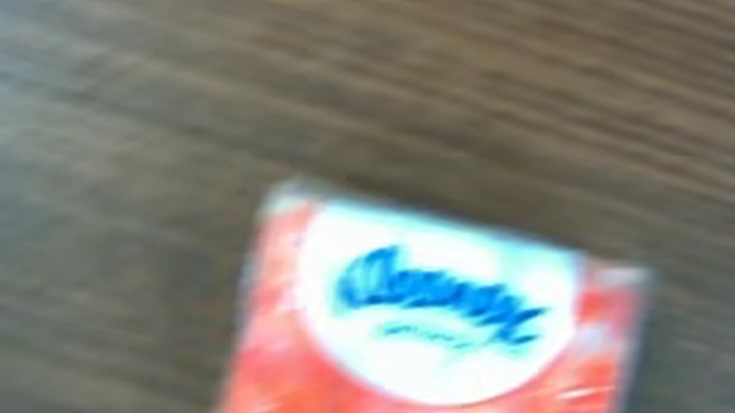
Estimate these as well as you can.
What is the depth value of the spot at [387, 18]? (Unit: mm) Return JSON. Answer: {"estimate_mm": 134}
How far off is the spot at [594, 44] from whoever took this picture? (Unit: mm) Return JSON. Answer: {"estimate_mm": 136}
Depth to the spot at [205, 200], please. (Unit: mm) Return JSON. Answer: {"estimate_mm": 133}
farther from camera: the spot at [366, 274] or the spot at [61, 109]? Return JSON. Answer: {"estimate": "spot at [61, 109]"}
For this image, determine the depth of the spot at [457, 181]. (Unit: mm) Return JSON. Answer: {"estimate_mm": 135}
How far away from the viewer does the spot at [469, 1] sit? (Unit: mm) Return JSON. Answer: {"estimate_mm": 135}
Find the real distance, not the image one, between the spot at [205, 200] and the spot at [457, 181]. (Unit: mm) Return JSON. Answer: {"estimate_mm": 43}
